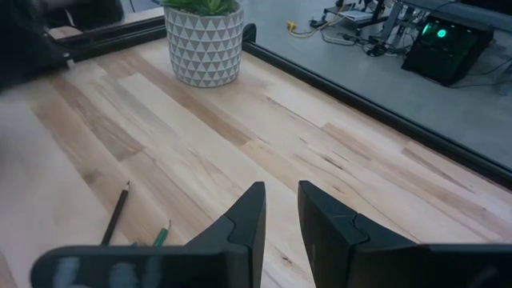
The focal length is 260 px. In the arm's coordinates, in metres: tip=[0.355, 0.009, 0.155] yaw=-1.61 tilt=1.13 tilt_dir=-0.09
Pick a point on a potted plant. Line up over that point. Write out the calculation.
Potted plant: at (203, 21)
Where the gripper would land: below the image
Error right in the image ≈ -0.086 m
Error up in the image ≈ 0.343 m
Image right, in the arm's axes = (cos(yaw), sin(yaw)) = (cos(-1.61), sin(-1.61)) = (-0.039, -0.999)
Image up, in the arm's axes = (-sin(yaw), cos(yaw)) = (0.999, -0.039)
Move = error right · image right + error up · image up = -0.086 · (-0.039, -0.999) + 0.343 · (0.999, -0.039) = (0.346, 0.073) m
New position = tip + move = (0.355, 0.009) + (0.346, 0.073) = (0.701, 0.082) m
Distance to move = √(0.346² + 0.073²) = 0.354 m
Lined up before moving (within 0.02 m)? 0.354 ≥ 0.02, so no
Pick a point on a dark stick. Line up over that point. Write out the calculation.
Dark stick: at (109, 232)
Where the gripper would land: below the image
Error right in the image ≈ -0.146 m
Error up in the image ≈ 0.057 m
Image right, in the arm's axes = (cos(yaw), sin(yaw)) = (cos(-1.61), sin(-1.61)) = (-0.039, -0.999)
Image up, in the arm's axes = (-sin(yaw), cos(yaw)) = (0.999, -0.039)
Move = error right · image right + error up · image up = -0.146 · (-0.039, -0.999) + 0.057 · (0.999, -0.039) = (0.063, 0.144) m
New position = tip + move = (0.355, 0.009) + (0.063, 0.144) = (0.418, 0.153) m
Distance to move = √(0.063² + 0.144²) = 0.157 m
Lined up before moving (within 0.02 m)? 0.157 ≥ 0.02, so no
